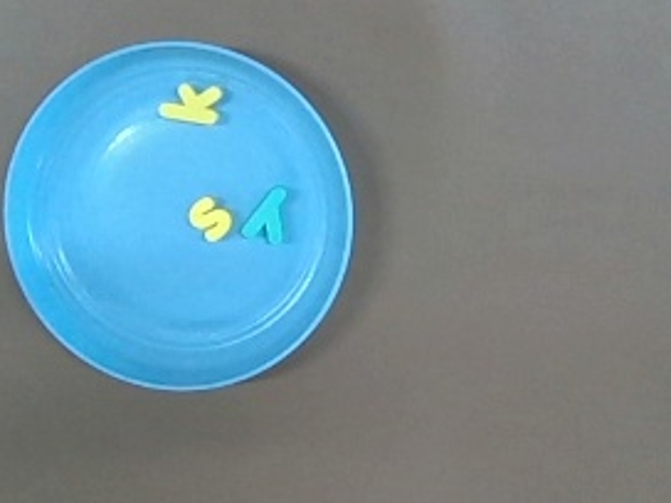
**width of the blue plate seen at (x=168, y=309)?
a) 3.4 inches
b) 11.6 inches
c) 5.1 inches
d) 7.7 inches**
d

